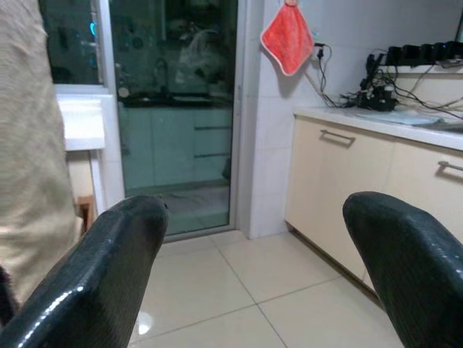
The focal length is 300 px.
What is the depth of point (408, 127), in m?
1.020
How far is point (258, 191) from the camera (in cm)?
146.9
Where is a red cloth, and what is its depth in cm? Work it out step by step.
Pixel: (286, 38)
Opposite edges: (275, 18), (305, 60)
Span in pixels = √((305 - 275)² + (60 - 18)²) = 52 px
True span ≈ 21.5 cm
Distance from the camera = focal length × true span / span in pixels = 300 × 21.5 / 52 = 124.0 cm
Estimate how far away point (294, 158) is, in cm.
148.1
